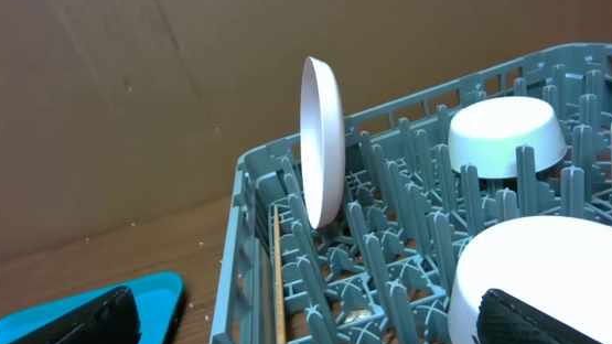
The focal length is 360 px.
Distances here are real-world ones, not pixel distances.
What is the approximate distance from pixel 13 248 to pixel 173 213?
34.0cm

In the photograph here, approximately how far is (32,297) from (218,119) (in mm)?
394

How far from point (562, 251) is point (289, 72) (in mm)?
454

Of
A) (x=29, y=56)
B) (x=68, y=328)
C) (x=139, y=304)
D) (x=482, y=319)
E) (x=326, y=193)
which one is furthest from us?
(x=29, y=56)

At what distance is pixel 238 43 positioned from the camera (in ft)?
1.79

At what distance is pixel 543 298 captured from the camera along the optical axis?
6.82 inches

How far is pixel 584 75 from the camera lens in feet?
1.55

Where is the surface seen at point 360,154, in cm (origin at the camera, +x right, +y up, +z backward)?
(7.7, 2.4, -51.3)

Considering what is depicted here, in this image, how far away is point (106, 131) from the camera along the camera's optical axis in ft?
1.96

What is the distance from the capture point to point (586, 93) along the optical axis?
0.47 metres

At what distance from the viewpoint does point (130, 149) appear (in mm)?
612

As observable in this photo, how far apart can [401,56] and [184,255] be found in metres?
0.44

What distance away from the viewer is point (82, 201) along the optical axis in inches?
25.66

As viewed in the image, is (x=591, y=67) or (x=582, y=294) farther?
(x=591, y=67)

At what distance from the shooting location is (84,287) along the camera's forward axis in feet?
1.70

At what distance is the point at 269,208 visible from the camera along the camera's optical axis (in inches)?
20.09

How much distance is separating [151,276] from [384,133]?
361 millimetres

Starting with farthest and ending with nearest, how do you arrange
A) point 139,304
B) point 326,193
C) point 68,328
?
point 139,304 > point 326,193 > point 68,328

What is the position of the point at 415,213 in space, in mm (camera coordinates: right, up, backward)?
(101, -38, -328)

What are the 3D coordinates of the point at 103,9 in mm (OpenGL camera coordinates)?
(-295, 237, -520)

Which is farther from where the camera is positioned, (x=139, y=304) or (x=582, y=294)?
(x=139, y=304)

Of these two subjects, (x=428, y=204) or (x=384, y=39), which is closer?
(x=428, y=204)

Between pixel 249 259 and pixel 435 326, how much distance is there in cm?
16.0
